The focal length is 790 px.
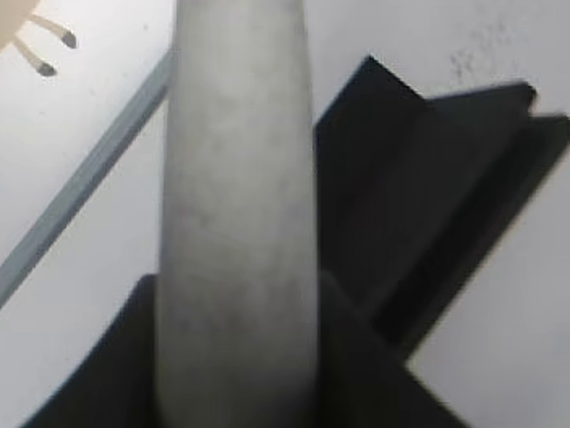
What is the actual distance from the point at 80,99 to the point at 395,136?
13.1 centimetres

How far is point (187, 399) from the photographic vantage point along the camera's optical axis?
0.086 m

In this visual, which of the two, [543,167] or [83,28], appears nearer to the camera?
[543,167]

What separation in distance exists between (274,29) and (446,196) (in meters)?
0.146

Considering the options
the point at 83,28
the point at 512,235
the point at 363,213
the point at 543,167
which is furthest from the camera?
the point at 512,235

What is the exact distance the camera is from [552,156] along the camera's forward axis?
8.90 inches

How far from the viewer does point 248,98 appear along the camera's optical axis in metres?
0.087

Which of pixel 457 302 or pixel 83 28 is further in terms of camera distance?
pixel 457 302

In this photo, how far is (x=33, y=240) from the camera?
1.081 ft

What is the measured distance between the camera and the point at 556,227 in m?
0.351

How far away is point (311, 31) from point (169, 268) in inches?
10.22

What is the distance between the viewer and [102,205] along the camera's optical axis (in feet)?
1.099

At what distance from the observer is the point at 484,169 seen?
22.4cm

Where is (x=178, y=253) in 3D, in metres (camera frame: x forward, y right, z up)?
(0.087, -0.012, -0.004)

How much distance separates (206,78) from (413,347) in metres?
0.152

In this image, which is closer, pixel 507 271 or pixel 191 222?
pixel 191 222

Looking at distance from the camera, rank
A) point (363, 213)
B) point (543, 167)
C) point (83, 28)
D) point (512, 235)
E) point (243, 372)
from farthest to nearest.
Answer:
point (512, 235), point (83, 28), point (363, 213), point (543, 167), point (243, 372)

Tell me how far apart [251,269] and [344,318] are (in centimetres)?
2.2

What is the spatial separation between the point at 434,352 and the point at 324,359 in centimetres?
27.0

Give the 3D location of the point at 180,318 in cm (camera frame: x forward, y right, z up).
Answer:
(8.7, -1.1, -1.1)

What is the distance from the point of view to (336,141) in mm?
333

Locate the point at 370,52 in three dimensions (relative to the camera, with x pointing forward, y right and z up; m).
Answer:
(0.336, 0.036, 0.068)

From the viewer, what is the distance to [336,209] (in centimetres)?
32.1
